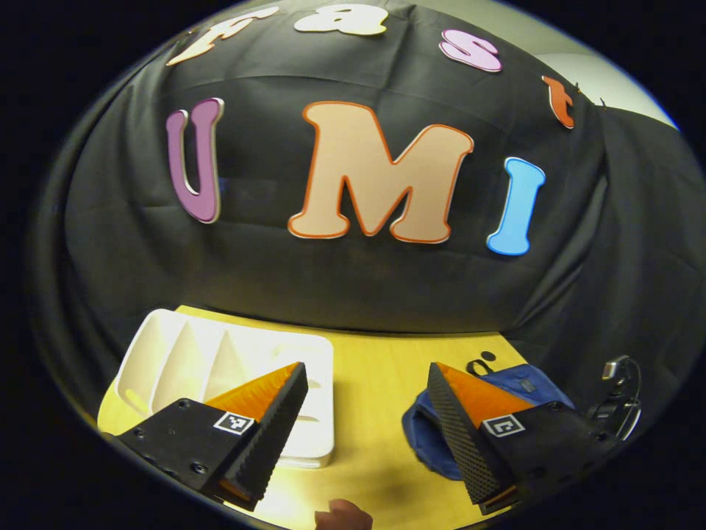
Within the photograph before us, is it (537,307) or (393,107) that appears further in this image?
(537,307)

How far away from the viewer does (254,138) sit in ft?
1.312

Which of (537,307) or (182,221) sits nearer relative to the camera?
(182,221)

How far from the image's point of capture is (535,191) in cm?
50.0

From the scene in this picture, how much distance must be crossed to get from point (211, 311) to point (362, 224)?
1.910 feet

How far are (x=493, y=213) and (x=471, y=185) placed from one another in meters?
0.114

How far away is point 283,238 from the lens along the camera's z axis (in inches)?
20.25

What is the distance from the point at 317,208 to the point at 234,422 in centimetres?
44.9

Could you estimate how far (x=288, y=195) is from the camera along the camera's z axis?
18.37 inches

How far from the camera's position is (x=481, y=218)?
1.695 ft

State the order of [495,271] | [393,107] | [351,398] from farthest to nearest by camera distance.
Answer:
[495,271] > [351,398] > [393,107]

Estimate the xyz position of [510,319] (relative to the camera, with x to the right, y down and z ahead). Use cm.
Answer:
(57.4, 22.6, 70.5)

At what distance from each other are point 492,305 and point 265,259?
69.6 cm

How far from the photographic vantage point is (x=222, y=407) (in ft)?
0.303

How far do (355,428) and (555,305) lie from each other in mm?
955

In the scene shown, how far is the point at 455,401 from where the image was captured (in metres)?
0.103

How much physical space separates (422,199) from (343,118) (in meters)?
0.259

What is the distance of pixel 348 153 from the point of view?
1.375 feet

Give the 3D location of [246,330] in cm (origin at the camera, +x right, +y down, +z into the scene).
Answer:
(-19.4, 13.3, 38.0)

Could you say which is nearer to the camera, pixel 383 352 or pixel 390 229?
pixel 390 229

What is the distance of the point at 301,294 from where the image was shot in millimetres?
604

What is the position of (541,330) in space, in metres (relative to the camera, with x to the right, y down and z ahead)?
(0.848, 0.336, 0.774)

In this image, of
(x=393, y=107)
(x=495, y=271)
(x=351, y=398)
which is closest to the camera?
(x=393, y=107)
